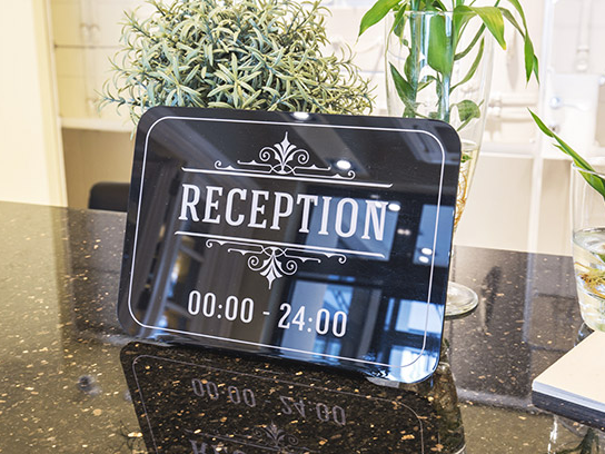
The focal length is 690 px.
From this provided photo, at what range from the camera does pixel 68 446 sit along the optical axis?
0.48m

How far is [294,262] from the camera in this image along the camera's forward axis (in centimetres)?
60

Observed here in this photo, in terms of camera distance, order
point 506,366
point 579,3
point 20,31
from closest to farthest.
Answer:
point 506,366, point 579,3, point 20,31

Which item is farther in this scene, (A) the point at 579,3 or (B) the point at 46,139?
(B) the point at 46,139

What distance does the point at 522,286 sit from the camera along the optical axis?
0.79 metres

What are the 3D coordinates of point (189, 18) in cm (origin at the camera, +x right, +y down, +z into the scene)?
(-10, -19, 64)

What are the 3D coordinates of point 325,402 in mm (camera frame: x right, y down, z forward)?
(18, 134, 528)

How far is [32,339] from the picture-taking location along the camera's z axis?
2.15 feet

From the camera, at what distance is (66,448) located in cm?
48

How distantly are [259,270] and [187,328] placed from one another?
0.08m

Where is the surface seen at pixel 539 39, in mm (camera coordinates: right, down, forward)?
(935, -738, 2680)

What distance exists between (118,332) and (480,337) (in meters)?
0.35

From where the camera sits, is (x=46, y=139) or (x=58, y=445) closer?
(x=58, y=445)

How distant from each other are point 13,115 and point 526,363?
11.0 feet

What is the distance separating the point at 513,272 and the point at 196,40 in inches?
18.6

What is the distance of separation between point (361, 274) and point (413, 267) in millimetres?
43

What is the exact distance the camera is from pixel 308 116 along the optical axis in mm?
614

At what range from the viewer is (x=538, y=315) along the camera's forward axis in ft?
2.32

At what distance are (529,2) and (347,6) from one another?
74 centimetres

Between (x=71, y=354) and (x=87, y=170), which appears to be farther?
(x=87, y=170)

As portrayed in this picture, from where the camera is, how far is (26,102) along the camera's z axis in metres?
3.43

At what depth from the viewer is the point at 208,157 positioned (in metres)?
0.64

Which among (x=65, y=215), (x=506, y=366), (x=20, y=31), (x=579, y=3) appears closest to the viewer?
(x=506, y=366)
